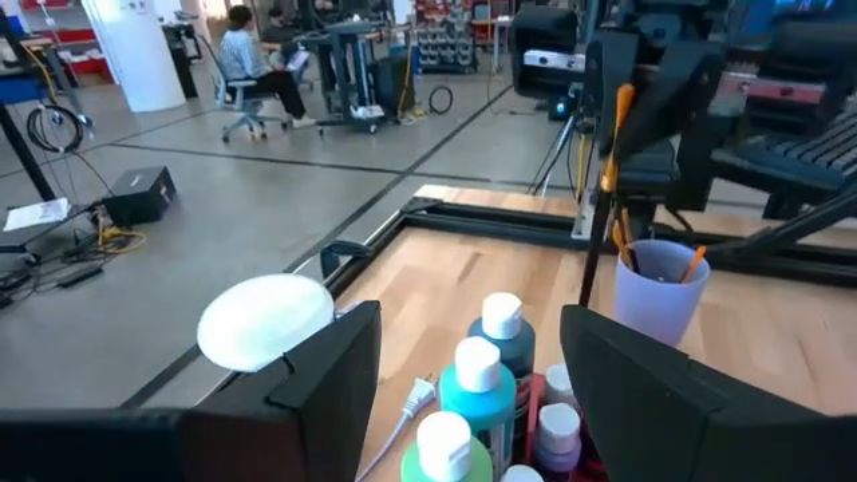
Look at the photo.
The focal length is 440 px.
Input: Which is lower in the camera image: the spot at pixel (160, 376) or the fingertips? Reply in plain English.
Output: In the camera image, the spot at pixel (160, 376) appears lower than the fingertips.
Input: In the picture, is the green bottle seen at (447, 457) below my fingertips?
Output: Yes.
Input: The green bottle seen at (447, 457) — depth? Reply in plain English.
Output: I'd estimate 20.7 centimetres.
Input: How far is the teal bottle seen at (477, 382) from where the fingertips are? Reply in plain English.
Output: Roughly 16.2 centimetres.
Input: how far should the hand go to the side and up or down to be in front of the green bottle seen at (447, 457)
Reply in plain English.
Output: Shift 0.3 centimetres left and 11.1 centimetres down.
